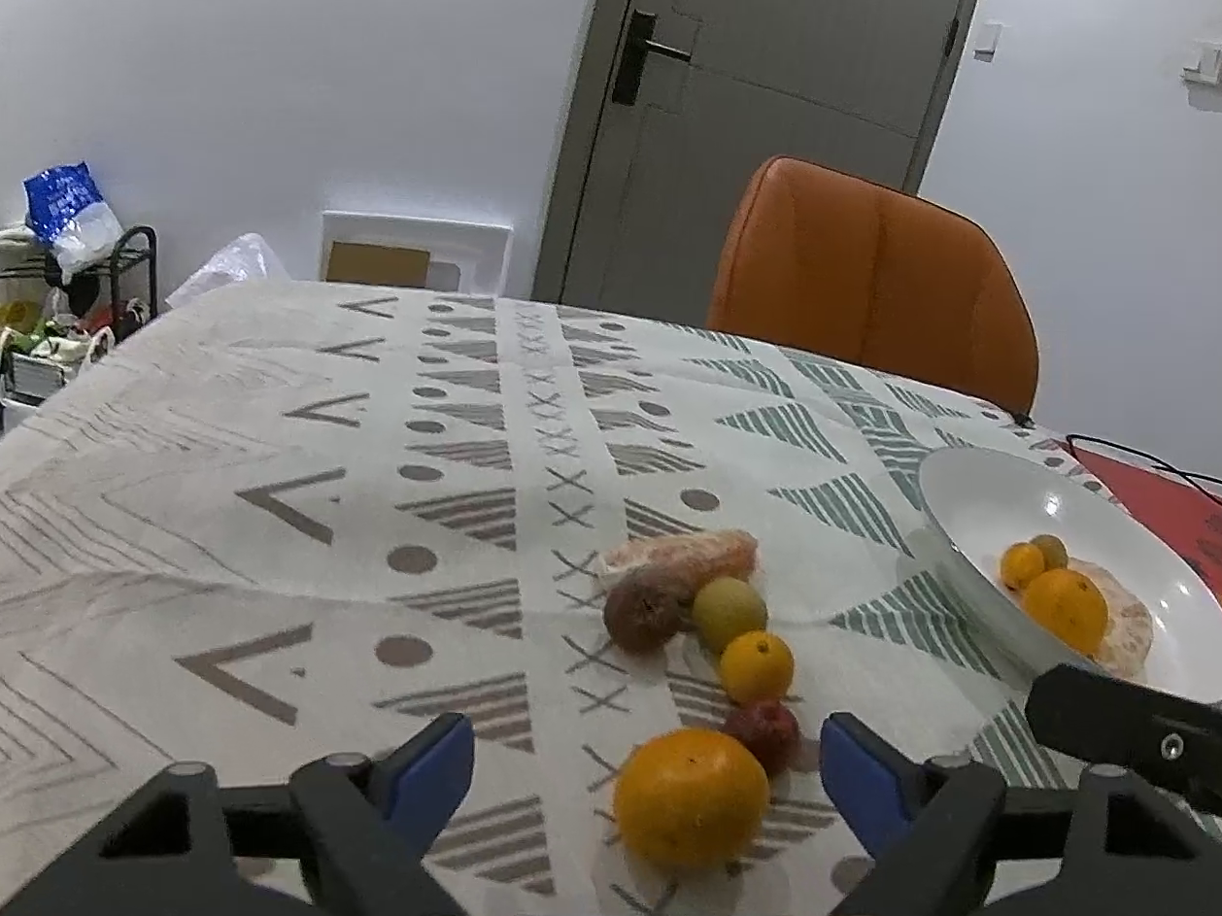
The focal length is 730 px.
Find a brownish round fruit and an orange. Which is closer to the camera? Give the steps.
Brownish round fruit: at (644, 608), depth ≈ 23.5 cm
Orange: at (693, 797), depth ≈ 16.3 cm
Depths: 16.3 < 23.5
Closer: orange
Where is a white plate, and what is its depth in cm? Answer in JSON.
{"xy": [984, 498], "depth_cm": 37.1}
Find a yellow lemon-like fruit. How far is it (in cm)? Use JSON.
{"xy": [1065, 599], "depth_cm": 27.5}
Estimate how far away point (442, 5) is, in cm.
119.3
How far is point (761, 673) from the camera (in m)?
0.22
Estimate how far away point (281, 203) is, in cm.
138.8
